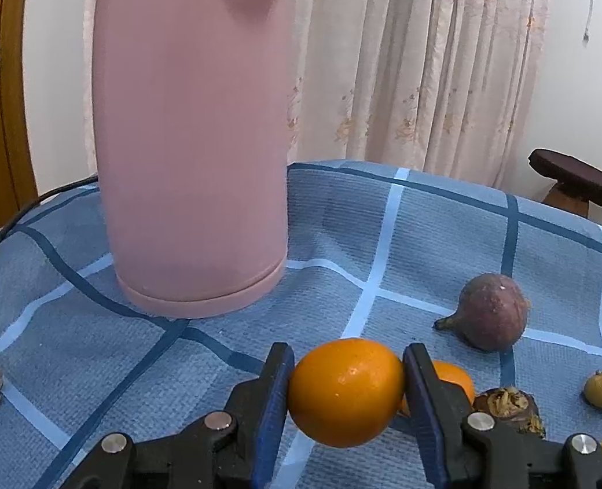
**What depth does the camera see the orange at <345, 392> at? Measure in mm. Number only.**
97

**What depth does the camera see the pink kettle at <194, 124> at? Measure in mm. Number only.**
169

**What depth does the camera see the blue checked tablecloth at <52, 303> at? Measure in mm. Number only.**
208

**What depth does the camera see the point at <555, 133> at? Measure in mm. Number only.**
1917

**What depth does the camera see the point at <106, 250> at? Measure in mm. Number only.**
269

